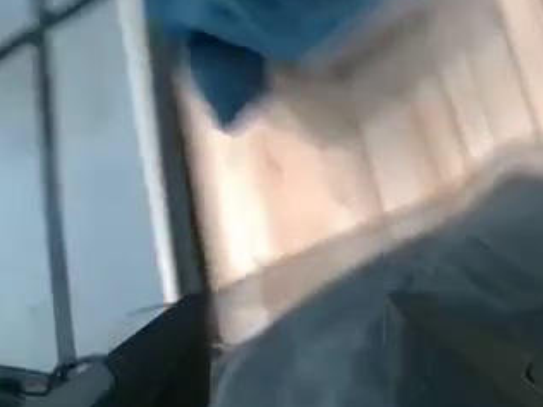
Q1. camera to the surface at (28, 2) distance pls
I need it in mm.
A1. Approximately 2006 mm.

Q2. camera to the surface at (107, 40) distance pls
I need it in mm.
A2. Approximately 1769 mm.

Q3. camera to the surface at (155, 395) distance pls
I need it in mm.
A3. Approximately 65 mm.

Q4. camera to the surface at (86, 98) distance pls
I need it in mm.
A4. Approximately 1768 mm.

